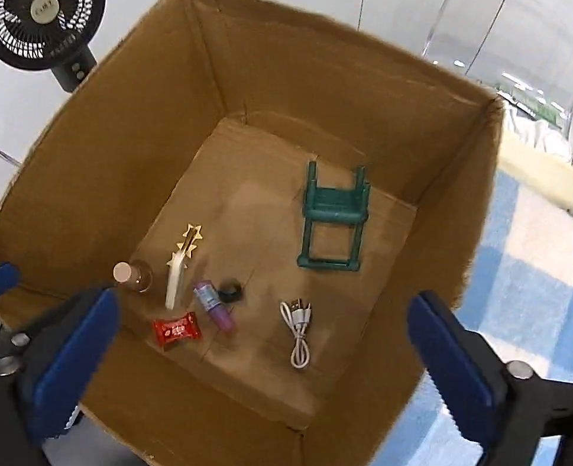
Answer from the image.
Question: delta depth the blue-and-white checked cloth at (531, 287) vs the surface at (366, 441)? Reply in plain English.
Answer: Behind the surface at (366, 441), at a greater camera distance, sits the blue-and-white checked cloth at (531, 287), by 20.6 cm.

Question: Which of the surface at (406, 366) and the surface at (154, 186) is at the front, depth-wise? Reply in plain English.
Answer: From the camera's viewpoint, the closer of the surface at (406, 366) and the surface at (154, 186) is the surface at (406, 366).

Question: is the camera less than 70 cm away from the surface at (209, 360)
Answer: yes

